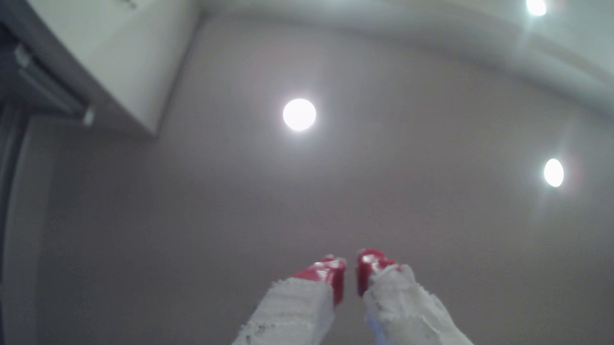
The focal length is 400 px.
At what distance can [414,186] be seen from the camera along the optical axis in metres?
0.898

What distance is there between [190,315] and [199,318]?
23 mm

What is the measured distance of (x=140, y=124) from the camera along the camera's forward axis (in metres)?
0.740

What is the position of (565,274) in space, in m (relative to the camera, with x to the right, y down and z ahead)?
(0.688, 0.266, 0.879)

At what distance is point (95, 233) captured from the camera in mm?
825

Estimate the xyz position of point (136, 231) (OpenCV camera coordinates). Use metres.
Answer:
(-0.441, 0.122, 0.836)

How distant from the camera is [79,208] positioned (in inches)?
32.77

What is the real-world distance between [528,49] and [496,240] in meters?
0.527

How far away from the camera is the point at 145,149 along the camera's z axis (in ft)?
2.868

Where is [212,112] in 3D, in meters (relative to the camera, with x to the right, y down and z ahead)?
(-0.262, -0.163, 0.900)

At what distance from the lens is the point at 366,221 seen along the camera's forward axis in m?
0.873

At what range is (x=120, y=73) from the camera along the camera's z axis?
595 mm

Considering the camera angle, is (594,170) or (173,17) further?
(594,170)

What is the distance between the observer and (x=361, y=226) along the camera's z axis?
34.25 inches

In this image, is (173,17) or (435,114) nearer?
(173,17)

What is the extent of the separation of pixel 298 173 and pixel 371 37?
41.1cm

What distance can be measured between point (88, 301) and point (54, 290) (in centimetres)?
13.6

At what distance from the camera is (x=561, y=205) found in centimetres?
91.9

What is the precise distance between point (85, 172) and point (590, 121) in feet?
4.956

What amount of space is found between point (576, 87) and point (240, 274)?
1.095 meters
